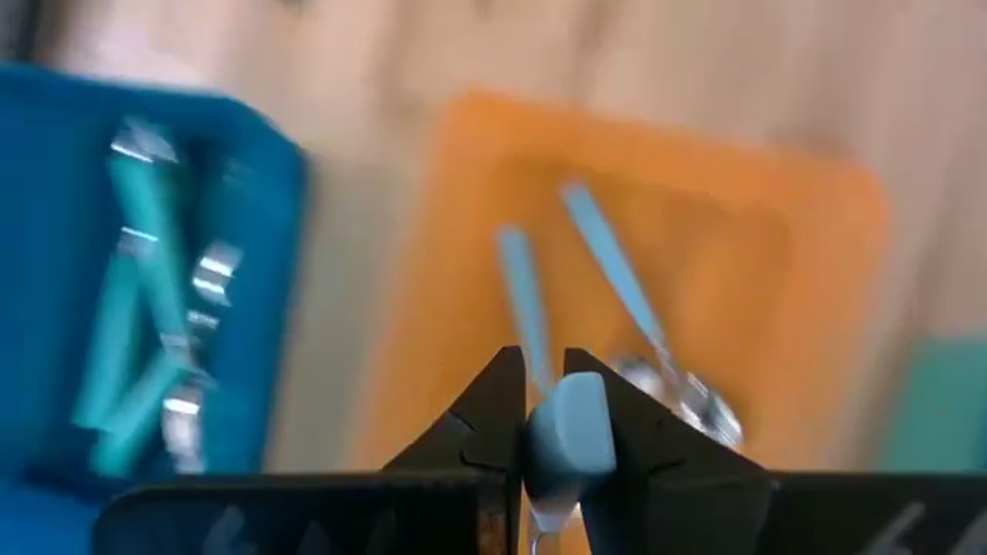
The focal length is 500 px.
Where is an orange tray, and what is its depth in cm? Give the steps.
Position in the image: (748, 224)
Edge pixels: (392, 273), (849, 362)
Size in pixels = sqrt((849 - 392)^2 + (362 - 273)^2) = 466 px
True size: about 24.5 cm
Distance = focal length * true size / size in pixels = 500 * 24.5 / 466 = 26.3 cm
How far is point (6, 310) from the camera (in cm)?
30.2
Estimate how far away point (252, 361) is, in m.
0.267
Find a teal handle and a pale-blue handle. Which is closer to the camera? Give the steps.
Teal handle: pixel (117, 310), depth: about 31.1 cm
Pale-blue handle: pixel (583, 210), depth: about 26.4 cm
Comparison: 26.4 < 31.1
Closer: pale-blue handle
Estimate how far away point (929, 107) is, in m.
0.239
